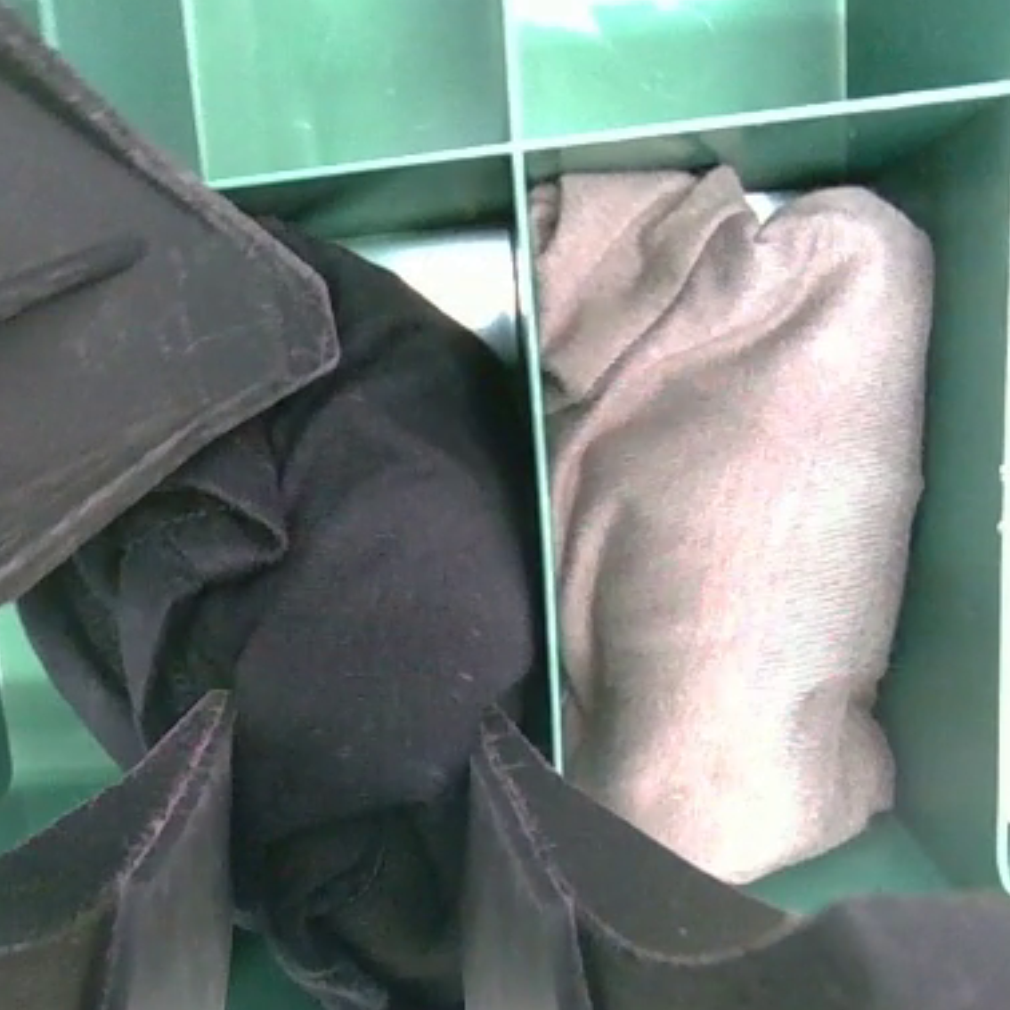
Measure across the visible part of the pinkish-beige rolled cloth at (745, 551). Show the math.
True size ≈ 10.4 cm
Edges: (730, 168), (759, 878)
Size in pixels = √((759 − 730)² + (878 − 168)²) = 711 px
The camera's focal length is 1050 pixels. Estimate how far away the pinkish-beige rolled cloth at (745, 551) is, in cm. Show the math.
Distance = focal length × true size / size in pixels = 1050 × 10.4 / 711 = 15.4 cm
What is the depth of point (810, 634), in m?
0.15
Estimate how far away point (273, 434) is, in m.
0.14
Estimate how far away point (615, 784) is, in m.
0.16
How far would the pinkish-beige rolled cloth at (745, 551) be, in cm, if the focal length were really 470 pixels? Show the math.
Distance = focal length × true size / size in pixels = 470 × 10.4 / 711 = 6.9 cm
